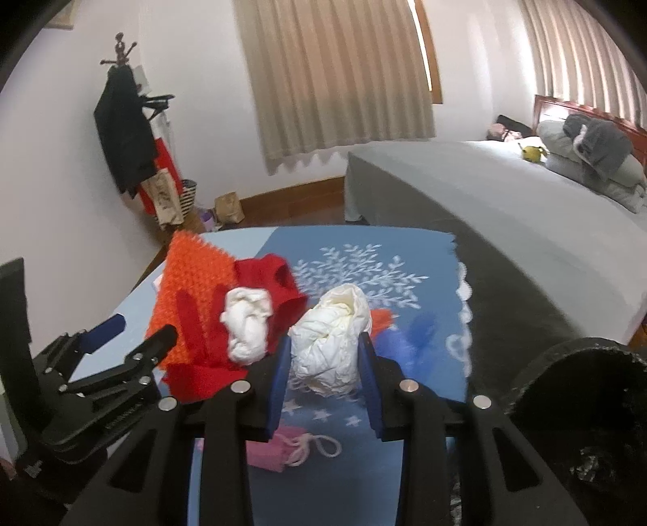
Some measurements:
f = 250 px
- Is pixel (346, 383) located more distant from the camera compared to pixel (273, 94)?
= No
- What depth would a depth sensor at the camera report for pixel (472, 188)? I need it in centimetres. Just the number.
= 65.9
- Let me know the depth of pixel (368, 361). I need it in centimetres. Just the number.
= 9.5
